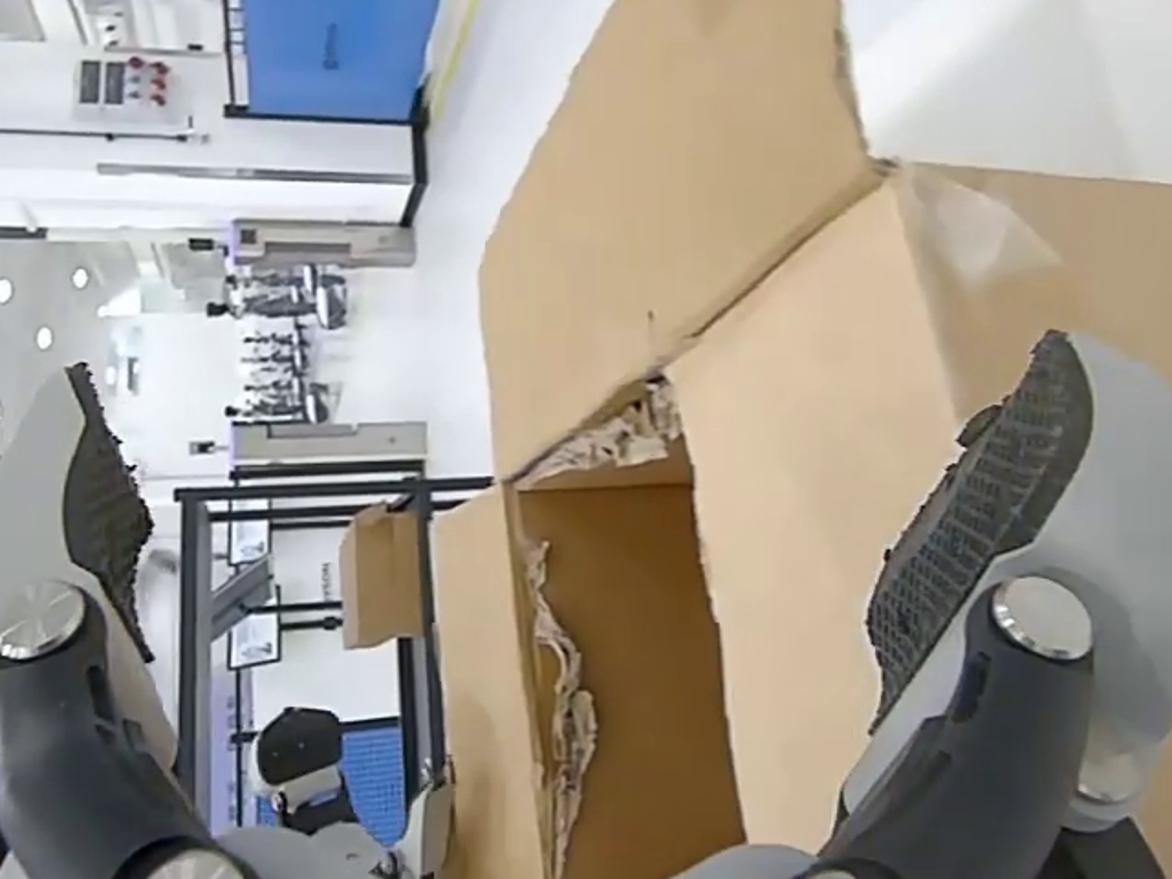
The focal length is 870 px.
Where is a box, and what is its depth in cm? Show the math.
Location: (379, 590)
Opposite edges: (375, 506), (383, 641)
Size in the image = √((383 - 375)² + (641 - 506)²) = 135 px
True size ≈ 22.4 cm
Depth = focal length × true size / size in the image = 870 × 22.4 / 135 = 144.4 cm
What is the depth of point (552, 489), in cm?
43.1
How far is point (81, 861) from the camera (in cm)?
6.3
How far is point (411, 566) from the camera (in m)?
1.420
